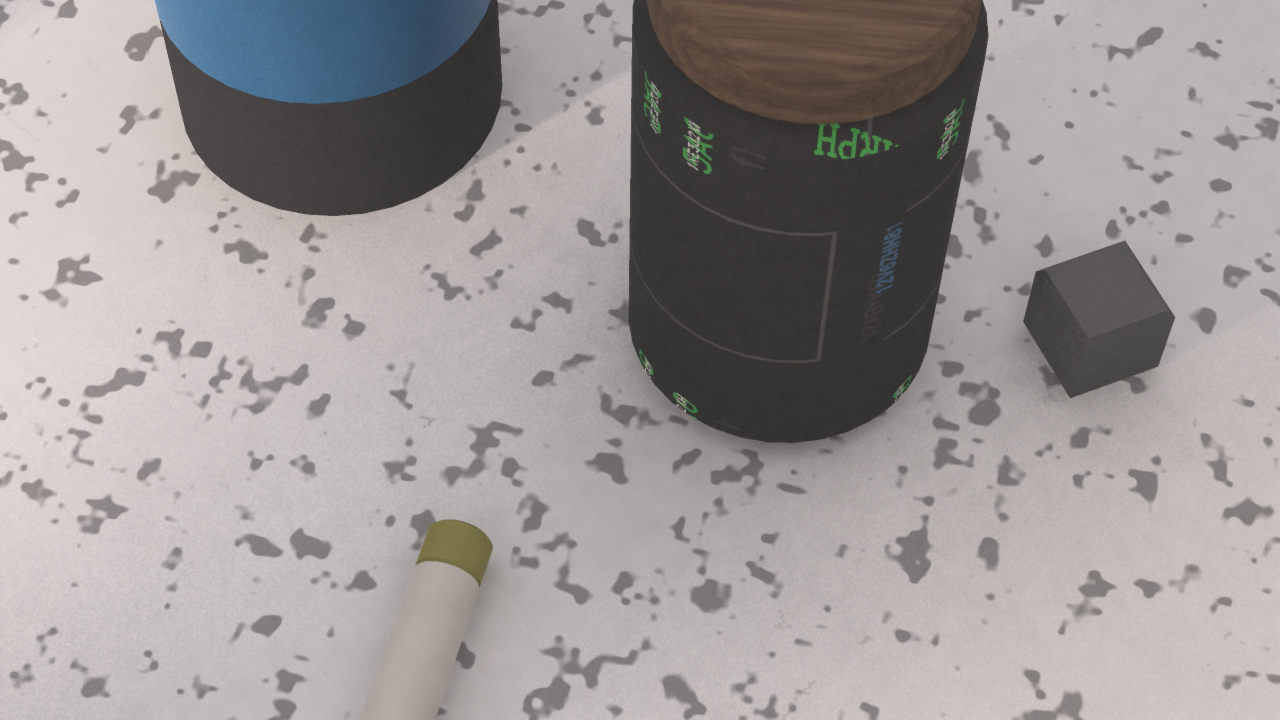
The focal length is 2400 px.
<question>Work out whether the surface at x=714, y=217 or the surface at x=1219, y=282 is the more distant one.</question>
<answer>The surface at x=1219, y=282.</answer>
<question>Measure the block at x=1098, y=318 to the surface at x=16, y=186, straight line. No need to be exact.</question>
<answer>Roughly 25 cm.</answer>
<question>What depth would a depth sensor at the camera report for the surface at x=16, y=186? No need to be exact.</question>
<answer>Roughly 55 cm.</answer>
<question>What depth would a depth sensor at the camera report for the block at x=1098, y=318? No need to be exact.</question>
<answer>Roughly 51 cm.</answer>
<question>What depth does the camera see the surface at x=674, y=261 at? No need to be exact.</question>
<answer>Roughly 47 cm.</answer>
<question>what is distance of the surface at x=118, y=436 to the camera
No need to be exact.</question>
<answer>Roughly 51 cm.</answer>
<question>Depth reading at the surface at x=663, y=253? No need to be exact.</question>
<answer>Roughly 47 cm.</answer>
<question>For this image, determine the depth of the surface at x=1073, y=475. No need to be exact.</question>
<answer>Roughly 51 cm.</answer>
